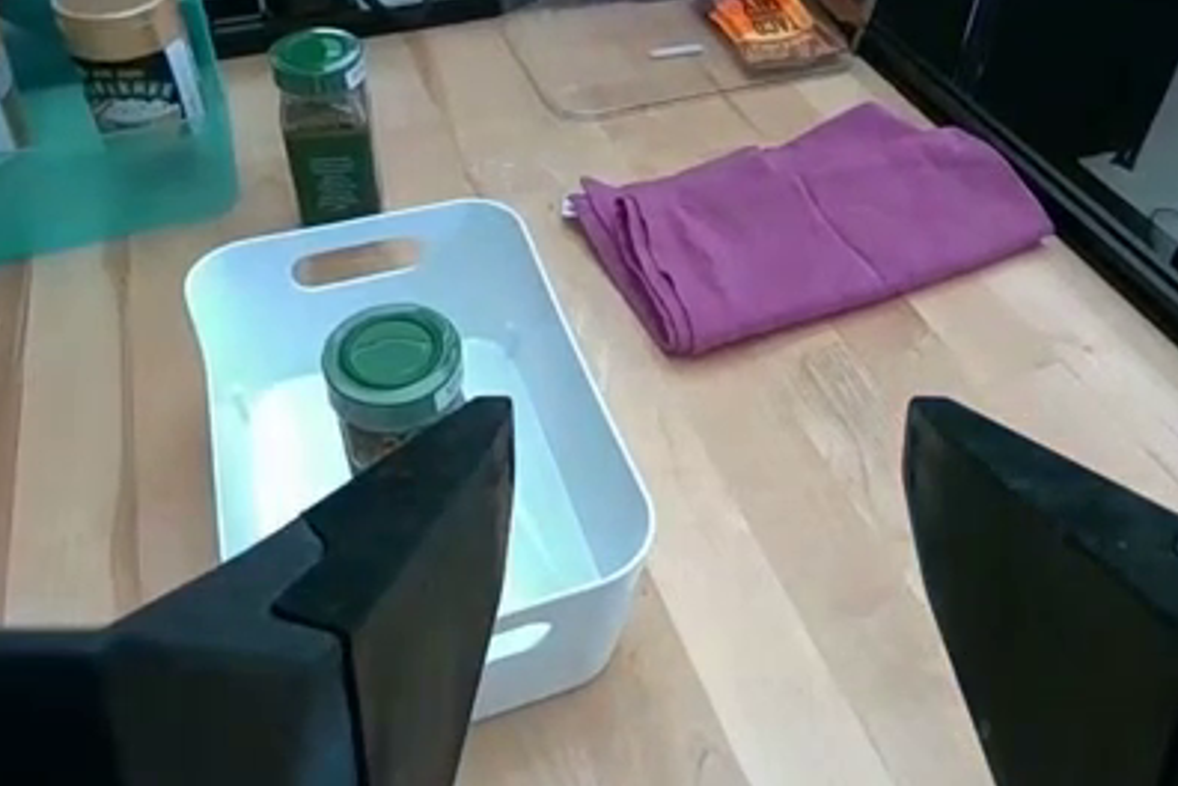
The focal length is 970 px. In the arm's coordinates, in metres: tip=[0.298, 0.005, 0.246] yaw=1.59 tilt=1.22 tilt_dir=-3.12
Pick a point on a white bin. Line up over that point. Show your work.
White bin: pixel (548, 409)
Spot straight below the gripper: below the picture
Error right in the picture ≈ -0.043 m
Error up in the picture ≈ 0.199 m
Picture right, in the arm's axes = (cos(yaw), sin(yaw)) = (cos(1.59), sin(1.59)) = (-0.019, 1.000)
Picture up, in the arm's axes = (-sin(yaw), cos(yaw)) = (-1.000, -0.019)
Move = error right · picture right + error up · picture up = -0.043 · (-0.019, 1.000) + 0.199 · (-1.000, -0.019) = (-0.198, -0.047) m
Goal = tip + move = (0.298, 0.005) + (-0.198, -0.047) = (0.100, -0.042) m
Distance to move = √((-0.198)² + (-0.047)²) = 0.204 m
Lined up before the move (within 0.02 m)? 0.204 ≥ 0.02, so no
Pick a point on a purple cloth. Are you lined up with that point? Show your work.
Purple cloth: pixel (816, 212)
Spot straight below the gripper: below the picture
Error right in the picture ≈ 0.095 m
Error up in the picture ≈ 0.351 m
Picture right, in the arm's axes = (cos(yaw), sin(yaw)) = (cos(1.59), sin(1.59)) = (-0.019, 1.000)
Picture up, in the arm's axes = (-sin(yaw), cos(yaw)) = (-1.000, -0.019)
Move = error right · picture right + error up · picture up = 0.095 · (-0.019, 1.000) + 0.351 · (-1.000, -0.019) = (-0.353, 0.088) m
Goal = tip + move = (0.298, 0.005) + (-0.353, 0.088) = (-0.055, 0.093) m
Distance to move = √((-0.353)² + 0.088²) = 0.364 m
Lined up (within 0.02 m)? 0.364 ≥ 0.02, so no
